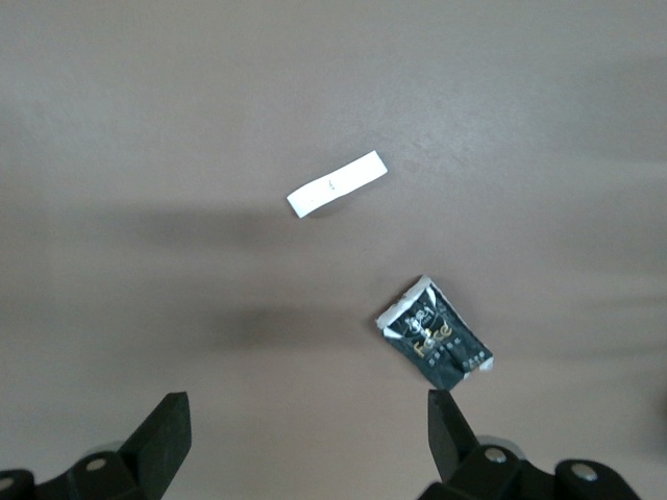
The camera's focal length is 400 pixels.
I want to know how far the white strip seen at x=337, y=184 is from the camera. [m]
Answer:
0.290 m.
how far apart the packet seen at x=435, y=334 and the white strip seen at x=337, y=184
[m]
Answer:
0.127 m.
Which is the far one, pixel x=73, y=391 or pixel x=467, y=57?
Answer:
Pixel x=73, y=391.
